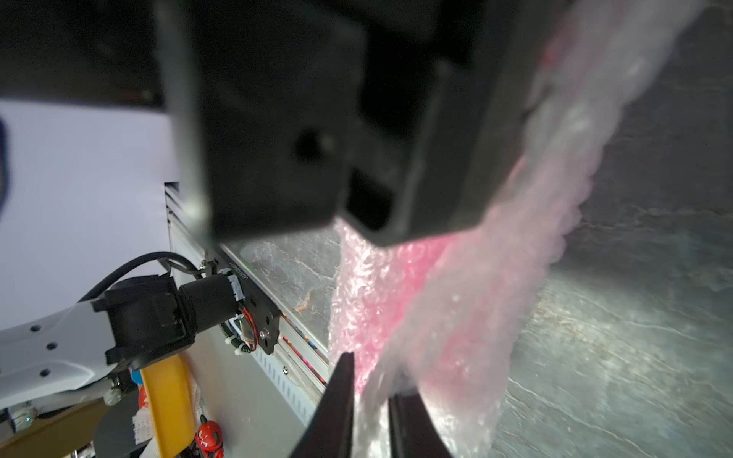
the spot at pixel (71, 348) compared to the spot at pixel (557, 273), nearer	The spot at pixel (557, 273).
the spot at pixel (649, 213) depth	10.4 cm.
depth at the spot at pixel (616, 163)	10.8 cm.
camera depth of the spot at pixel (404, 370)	8.1 cm.
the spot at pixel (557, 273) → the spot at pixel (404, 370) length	9.6 cm.
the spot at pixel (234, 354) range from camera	42.4 cm.
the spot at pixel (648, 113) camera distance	10.0 cm.
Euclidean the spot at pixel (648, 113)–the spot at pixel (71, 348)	40.6 cm.
